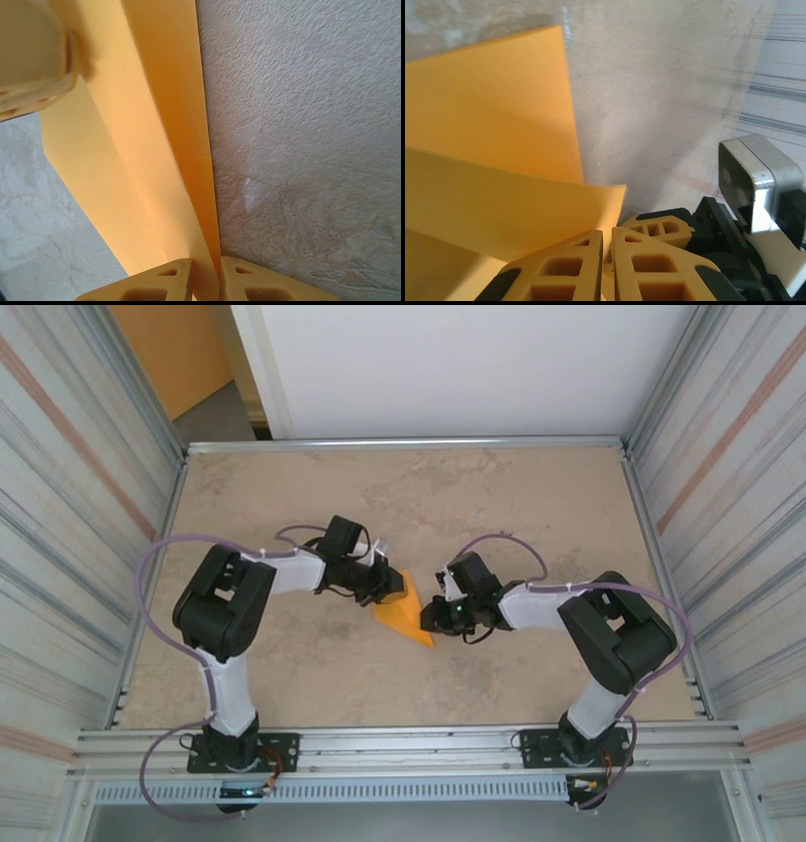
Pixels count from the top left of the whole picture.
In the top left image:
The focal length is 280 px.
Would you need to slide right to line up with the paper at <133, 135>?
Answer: no
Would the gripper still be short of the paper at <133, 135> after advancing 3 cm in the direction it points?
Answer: no
